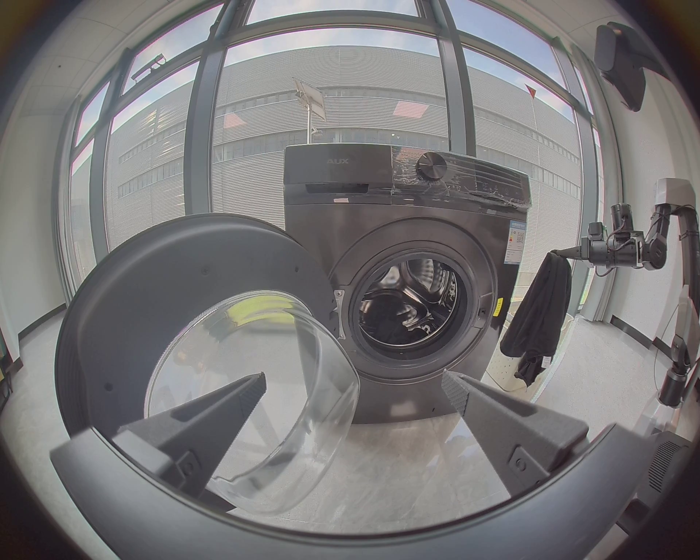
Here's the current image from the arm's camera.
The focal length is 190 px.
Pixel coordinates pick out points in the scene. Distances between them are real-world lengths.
Between the spot at pixel (246, 262) and the spot at pixel (376, 387), what's the distance?
51.3 centimeters
Of the two, the spot at pixel (466, 277) and the spot at pixel (348, 451), which is closest to the camera?
the spot at pixel (466, 277)
Which is nearer in depth, the spot at pixel (376, 387) or the spot at pixel (362, 178)?
the spot at pixel (362, 178)
In this image, is the spot at pixel (440, 216) over 30 centimeters away from the camera?
yes
How long would a straight line from the spot at pixel (466, 277) to the spot at pixel (423, 205) be?
20.3 centimeters
Which is closest to the camera between the spot at pixel (423, 205) and the spot at pixel (246, 262)?
the spot at pixel (246, 262)
How long would a straight line from the spot at pixel (362, 178) to the spot at pixel (440, 216) be?
17.6 centimeters
